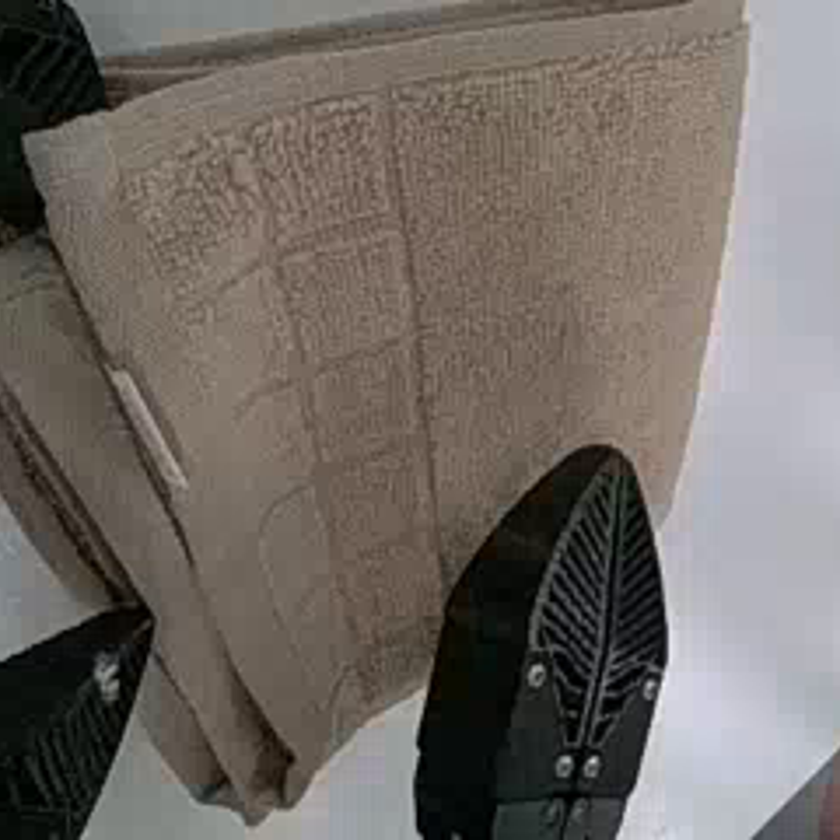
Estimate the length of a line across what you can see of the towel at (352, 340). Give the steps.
Actual size ≈ 20.4 cm
Edges: (35, 535), (739, 104)
Apparent size = √((739 − 35)² + (535 − 104)²) = 825 px
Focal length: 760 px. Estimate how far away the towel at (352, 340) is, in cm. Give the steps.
Distance from the camera = focal length × actual size / apparent size = 760 × 20.4 / 825 = 18.8 cm
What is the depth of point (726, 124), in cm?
20.6
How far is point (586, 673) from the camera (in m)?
0.171
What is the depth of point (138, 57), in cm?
15.2
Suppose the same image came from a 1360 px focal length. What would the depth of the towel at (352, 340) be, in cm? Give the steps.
Distance from the camera = focal length × actual size / apparent size = 1360 × 20.4 / 825 = 33.6 cm
